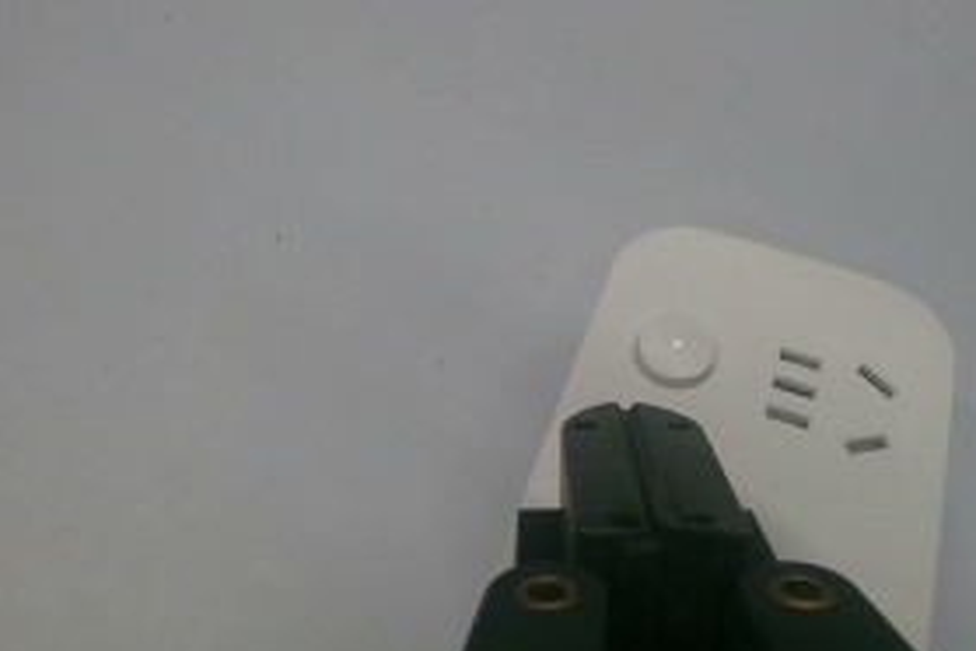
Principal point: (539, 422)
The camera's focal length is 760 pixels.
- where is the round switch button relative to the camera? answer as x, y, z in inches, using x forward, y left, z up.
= (5.3, -0.9, 0.6)
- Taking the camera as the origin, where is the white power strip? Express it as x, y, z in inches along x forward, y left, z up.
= (5.5, -1.5, 0.6)
